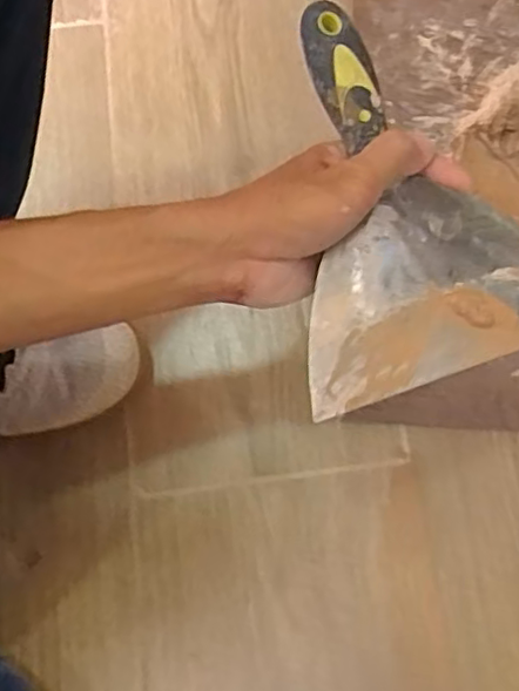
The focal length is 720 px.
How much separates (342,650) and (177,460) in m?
0.173

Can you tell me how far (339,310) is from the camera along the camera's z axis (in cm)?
34.6

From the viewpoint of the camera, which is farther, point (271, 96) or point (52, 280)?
point (271, 96)

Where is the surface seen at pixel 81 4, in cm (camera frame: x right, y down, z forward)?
(-16.2, -31.0, 62.8)

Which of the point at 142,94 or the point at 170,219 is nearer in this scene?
the point at 170,219

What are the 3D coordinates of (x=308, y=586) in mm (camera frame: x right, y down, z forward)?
(35, 168, 540)

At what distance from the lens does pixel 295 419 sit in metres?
0.557

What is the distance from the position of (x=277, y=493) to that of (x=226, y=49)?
0.379 m

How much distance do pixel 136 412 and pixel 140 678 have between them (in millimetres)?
178

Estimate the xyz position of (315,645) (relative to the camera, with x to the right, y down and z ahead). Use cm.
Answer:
(3.9, 20.5, 53.3)

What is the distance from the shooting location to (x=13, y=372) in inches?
19.59

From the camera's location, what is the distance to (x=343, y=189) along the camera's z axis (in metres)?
0.326

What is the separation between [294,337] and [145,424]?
0.426ft

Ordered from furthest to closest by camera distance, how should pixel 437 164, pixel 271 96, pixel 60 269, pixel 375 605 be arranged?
1. pixel 271 96
2. pixel 375 605
3. pixel 437 164
4. pixel 60 269

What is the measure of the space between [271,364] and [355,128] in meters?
0.244

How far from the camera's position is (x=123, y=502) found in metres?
0.548

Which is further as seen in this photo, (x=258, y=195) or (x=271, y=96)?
(x=271, y=96)

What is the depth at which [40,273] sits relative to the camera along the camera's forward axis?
32.0cm

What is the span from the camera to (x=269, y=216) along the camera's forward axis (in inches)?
12.76

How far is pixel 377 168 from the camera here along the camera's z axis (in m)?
0.335

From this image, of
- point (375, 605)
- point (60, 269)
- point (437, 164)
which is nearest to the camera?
point (60, 269)

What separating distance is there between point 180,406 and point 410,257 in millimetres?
262

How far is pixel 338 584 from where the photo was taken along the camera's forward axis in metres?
0.539
